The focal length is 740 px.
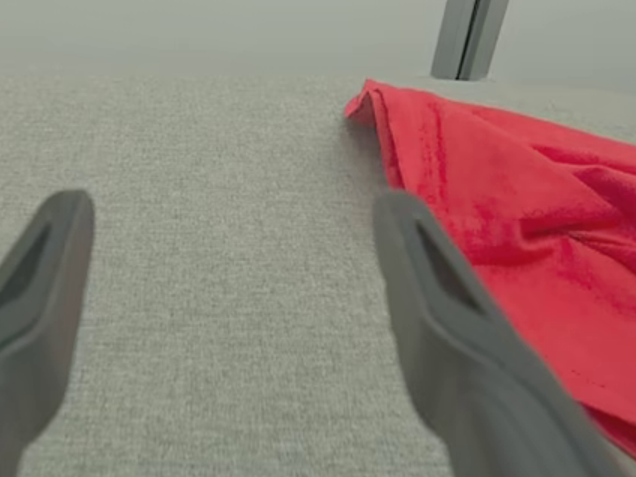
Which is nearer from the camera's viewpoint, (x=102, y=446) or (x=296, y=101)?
(x=102, y=446)

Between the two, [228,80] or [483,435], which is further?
[228,80]

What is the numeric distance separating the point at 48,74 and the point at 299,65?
372 millimetres

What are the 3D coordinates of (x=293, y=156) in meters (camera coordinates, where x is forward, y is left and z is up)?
(0.360, 0.013, 0.040)

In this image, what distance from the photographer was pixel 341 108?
42.2cm

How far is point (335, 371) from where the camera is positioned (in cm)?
25.0

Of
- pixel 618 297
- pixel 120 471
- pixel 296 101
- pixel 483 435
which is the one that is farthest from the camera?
pixel 296 101

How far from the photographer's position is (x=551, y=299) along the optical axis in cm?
28.6

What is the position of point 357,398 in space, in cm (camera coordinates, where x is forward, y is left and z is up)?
(24.2, -1.2, -5.1)

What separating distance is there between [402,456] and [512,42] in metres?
0.65

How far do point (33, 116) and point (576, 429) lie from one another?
35.8cm

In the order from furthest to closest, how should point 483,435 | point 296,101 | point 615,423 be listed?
1. point 296,101
2. point 615,423
3. point 483,435

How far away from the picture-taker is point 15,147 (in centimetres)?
33.8

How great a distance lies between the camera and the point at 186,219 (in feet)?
1.00

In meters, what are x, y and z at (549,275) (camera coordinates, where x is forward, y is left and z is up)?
(0.295, -0.089, -0.014)

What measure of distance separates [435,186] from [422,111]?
0.120 feet

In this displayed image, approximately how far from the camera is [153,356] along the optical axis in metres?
0.24

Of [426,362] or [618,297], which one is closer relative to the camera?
[426,362]

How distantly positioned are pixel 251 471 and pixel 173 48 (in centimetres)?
59.7

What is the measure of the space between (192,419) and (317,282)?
0.08 metres

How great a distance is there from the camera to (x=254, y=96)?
427 millimetres

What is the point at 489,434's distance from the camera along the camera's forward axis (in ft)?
0.24

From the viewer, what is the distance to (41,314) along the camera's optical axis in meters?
0.08
